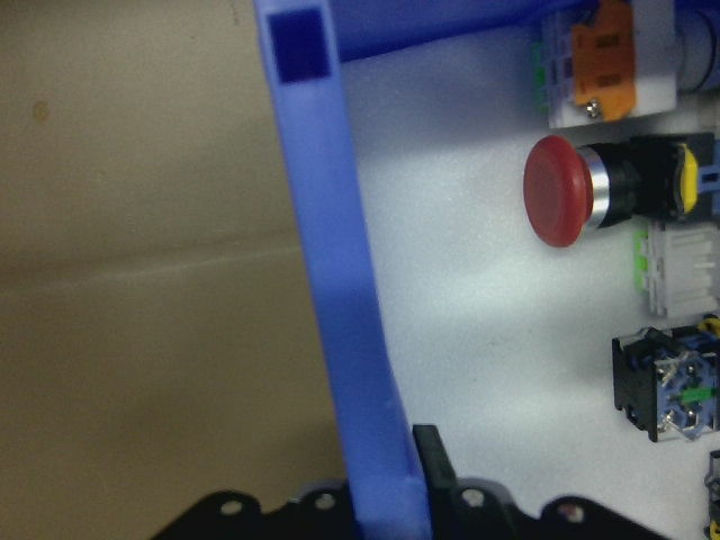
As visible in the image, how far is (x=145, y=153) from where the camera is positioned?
0.718 feet

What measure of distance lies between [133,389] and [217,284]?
0.066 metres

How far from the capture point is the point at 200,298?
0.772 ft

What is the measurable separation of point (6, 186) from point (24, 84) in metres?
0.043

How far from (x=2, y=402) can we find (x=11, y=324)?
1.57 inches

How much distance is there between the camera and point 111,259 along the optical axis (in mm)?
229

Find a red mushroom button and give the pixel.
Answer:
(559, 189)

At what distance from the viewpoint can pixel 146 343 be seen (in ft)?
0.785

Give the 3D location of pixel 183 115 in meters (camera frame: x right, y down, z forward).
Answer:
(-0.075, -0.064, 0.216)

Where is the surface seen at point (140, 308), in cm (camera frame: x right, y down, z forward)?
(-10.1, 1.8, 23.5)

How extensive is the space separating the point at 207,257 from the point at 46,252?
69 mm

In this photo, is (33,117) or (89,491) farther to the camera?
(89,491)

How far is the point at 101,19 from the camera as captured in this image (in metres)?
0.206

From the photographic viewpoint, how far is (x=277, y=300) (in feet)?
0.780

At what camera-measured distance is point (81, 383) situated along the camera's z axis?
9.53 inches

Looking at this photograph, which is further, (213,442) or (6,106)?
(213,442)

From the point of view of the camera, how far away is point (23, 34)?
20.6 cm
